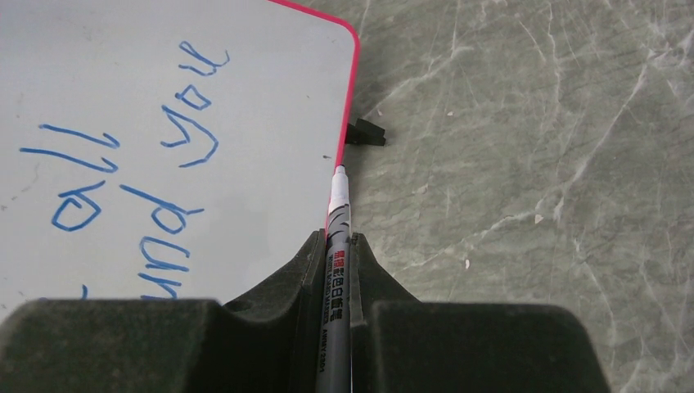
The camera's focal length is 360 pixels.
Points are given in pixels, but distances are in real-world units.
Can you estimate how far pixel (479, 158) is from pixel (574, 79)? Answer in a sentence.

It comes to 11.5 cm.

dist pixel (443, 183) to pixel (624, 277)? Tell me briefly.

Around 16.5 cm.

Tell me how far into the scene pixel (624, 277) sits, measured from the camera. Answer in a sentence.

It's 28.2 cm away.

I'd like the distance from the camera to pixel (574, 79). Tell me briefly.

Maybe 33.5 cm.

Pixel (479, 158) — depth? Tell me briefly.

34.6 cm from the camera.

Pixel (388, 242) is how far from the camera? Answer in a sentence.

The camera is 35.6 cm from pixel (388, 242).

Can you tell how far pixel (443, 183) is from the camera? Tell me briefly.

35.2 cm.

How far does pixel (196, 137) lie from the point of view of this shot? Answer in a sentence.

It's about 30.3 cm away.

